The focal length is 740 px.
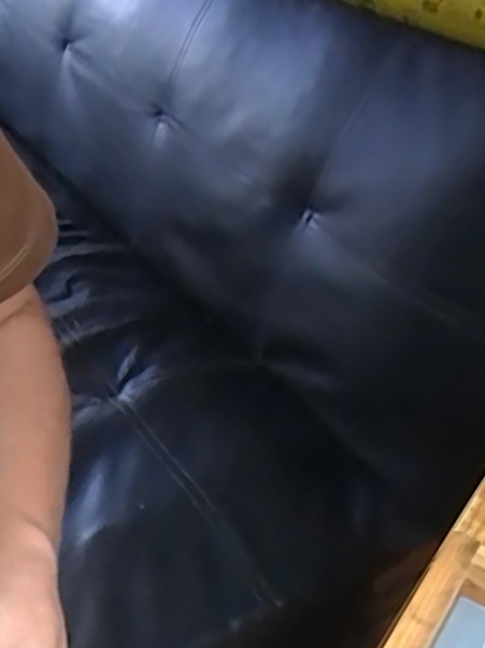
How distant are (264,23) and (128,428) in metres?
0.595

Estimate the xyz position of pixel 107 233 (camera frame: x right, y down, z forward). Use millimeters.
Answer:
(-247, -161, 1376)

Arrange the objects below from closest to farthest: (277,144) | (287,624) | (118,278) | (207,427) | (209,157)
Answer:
(287,624), (207,427), (277,144), (209,157), (118,278)

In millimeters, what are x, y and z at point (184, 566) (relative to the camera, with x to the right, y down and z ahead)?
(-61, 254, 752)

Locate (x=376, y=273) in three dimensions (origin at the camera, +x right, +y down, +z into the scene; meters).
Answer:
(0.152, -0.054, 0.853)

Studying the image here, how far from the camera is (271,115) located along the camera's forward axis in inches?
41.24

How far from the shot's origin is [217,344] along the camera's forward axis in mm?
1159

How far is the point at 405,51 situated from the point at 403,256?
26.1cm

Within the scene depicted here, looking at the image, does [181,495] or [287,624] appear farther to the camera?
[181,495]

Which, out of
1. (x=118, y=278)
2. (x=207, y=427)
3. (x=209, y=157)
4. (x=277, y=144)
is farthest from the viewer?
(x=118, y=278)

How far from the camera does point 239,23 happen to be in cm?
110.4

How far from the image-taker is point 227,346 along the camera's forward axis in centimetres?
114.5

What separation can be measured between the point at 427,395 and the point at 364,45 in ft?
1.451

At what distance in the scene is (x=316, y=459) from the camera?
2.981 feet

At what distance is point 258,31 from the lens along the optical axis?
3.550 feet

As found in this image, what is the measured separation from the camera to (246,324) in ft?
3.646

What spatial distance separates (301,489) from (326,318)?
22.7 cm

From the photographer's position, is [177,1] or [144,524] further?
[177,1]

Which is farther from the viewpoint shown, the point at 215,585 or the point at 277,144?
the point at 277,144

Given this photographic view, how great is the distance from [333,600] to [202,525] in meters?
0.157

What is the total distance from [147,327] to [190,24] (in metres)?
0.472

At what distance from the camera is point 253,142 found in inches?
41.86

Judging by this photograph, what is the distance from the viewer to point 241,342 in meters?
1.124
